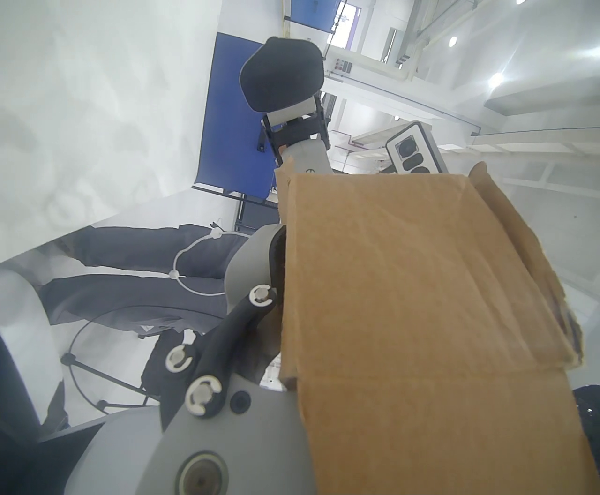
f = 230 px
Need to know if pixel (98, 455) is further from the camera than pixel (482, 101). No
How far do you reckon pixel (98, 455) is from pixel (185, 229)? Straight line: 71.3 centimeters.
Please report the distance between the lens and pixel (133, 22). I'd estimate 23.9 centimeters.
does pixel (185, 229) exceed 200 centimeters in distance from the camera No
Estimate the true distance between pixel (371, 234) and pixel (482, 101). About 620.3 centimeters apart.
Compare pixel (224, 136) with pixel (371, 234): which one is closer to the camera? The nearer one is pixel (371, 234).
